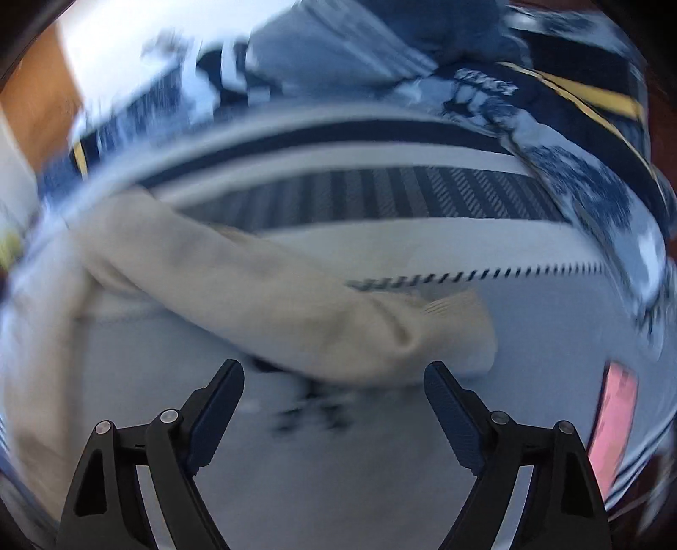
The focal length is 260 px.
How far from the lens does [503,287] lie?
0.203 meters

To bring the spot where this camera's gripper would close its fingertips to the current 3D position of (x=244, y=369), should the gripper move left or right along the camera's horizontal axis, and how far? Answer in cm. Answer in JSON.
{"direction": "left", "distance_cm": 7.0}

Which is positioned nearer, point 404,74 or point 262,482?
point 262,482

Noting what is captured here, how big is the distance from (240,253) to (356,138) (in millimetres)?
262

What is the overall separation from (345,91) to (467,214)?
1.357 ft

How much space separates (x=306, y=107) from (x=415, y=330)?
1.620 feet

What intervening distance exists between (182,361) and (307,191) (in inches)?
8.86

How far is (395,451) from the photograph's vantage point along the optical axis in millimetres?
153

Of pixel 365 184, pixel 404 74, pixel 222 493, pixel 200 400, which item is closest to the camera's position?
pixel 200 400

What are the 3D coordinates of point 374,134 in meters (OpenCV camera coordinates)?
(0.063, -0.246, 0.350)

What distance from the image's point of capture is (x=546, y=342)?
0.563 feet

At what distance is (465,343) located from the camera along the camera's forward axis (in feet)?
0.545

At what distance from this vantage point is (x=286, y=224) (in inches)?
10.35

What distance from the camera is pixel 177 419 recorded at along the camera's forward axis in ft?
0.210

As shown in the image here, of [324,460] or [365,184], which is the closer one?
[324,460]

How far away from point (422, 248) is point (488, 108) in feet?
1.110

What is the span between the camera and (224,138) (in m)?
0.400

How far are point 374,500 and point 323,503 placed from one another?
0.035 metres

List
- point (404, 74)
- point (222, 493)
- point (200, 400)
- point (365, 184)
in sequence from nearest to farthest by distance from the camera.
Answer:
point (200, 400) → point (222, 493) → point (365, 184) → point (404, 74)

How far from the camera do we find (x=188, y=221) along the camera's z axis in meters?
0.242

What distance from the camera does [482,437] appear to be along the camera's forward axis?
0.198 ft

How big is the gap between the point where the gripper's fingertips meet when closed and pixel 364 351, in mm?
53

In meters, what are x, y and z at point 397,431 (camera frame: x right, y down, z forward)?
(0.044, 0.097, 0.160)

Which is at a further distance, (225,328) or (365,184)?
(365,184)

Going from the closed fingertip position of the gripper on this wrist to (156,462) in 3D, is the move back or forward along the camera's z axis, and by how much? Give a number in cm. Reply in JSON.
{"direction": "back", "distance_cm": 8.4}

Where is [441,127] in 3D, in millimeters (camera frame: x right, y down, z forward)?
(188, -289, 362)

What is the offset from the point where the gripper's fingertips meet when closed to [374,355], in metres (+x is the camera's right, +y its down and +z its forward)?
(0.027, 0.007, 0.046)
